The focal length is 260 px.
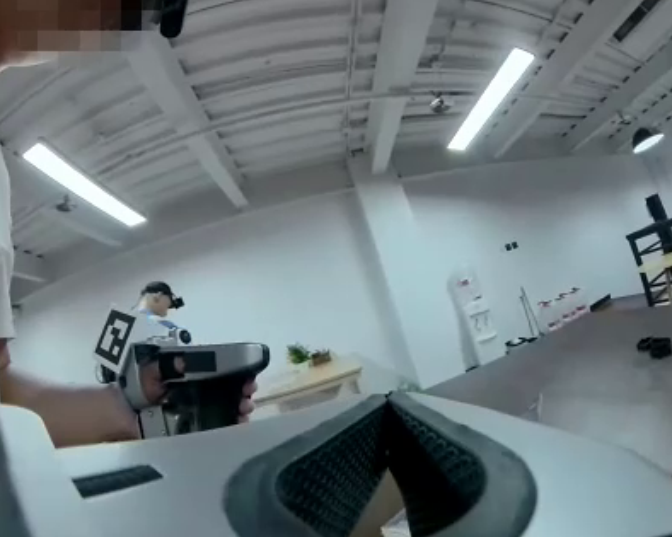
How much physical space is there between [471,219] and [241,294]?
3003mm

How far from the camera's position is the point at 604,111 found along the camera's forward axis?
7.352 ft

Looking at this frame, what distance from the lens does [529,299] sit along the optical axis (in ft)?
9.13

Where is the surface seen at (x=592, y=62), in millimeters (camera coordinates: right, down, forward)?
(2941, -2566, 1595)

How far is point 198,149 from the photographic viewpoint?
1.99m

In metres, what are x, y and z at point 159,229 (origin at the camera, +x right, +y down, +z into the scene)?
(-2.230, -0.474, 3.011)

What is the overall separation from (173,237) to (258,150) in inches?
59.00

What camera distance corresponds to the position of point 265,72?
1.77 meters

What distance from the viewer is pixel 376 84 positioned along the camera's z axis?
1.98 m

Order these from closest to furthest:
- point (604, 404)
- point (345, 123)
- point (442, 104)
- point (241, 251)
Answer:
point (604, 404), point (442, 104), point (345, 123), point (241, 251)

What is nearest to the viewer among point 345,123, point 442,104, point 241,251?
point 442,104

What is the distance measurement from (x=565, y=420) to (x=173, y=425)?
65.4cm

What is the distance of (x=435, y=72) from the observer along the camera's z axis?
1.98 meters

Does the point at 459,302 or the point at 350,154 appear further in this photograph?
the point at 350,154

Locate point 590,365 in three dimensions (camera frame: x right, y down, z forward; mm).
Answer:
(681, 278, 466)

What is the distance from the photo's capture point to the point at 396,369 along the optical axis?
9.046 feet

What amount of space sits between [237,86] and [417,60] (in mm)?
1411

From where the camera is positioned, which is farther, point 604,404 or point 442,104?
point 442,104

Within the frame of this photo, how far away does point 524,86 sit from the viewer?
2150 mm

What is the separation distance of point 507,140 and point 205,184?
3.97 m

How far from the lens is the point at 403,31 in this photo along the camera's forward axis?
127.2 cm

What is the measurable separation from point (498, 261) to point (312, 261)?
237.5cm

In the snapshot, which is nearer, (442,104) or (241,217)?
(442,104)
